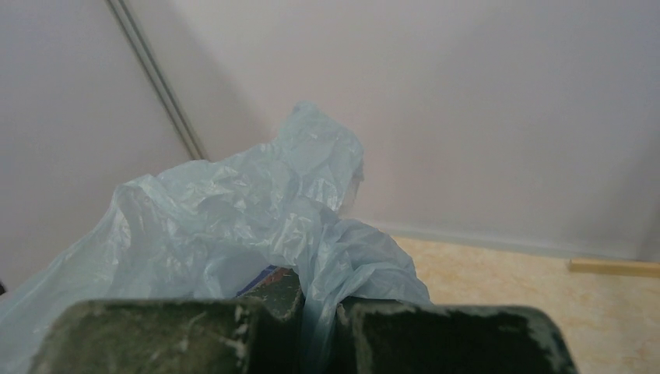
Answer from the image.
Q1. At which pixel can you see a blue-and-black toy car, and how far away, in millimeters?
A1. not found

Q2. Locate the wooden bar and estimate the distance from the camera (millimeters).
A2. (614,267), 572 millimeters

